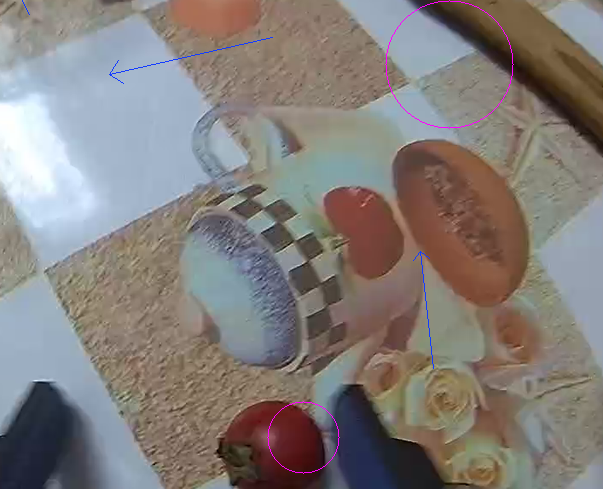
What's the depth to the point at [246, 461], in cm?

Approximately 10.2 centimetres.

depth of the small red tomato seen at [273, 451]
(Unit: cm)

Approximately 10.2 centimetres.

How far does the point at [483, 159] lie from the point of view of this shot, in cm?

15.9 centimetres from the camera.

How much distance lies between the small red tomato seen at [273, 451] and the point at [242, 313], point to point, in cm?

Just about 3.8 centimetres.

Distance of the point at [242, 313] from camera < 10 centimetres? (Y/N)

N

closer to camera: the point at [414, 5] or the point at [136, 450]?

The point at [136, 450].

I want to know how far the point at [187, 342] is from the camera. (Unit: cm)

12.3 centimetres, roughly.

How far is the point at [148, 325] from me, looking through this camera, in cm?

It's about 12.3 centimetres away.

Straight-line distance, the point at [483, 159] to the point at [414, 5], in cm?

Close to 6.4 centimetres.

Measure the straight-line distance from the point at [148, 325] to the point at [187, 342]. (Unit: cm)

Roughly 1.0 centimetres.

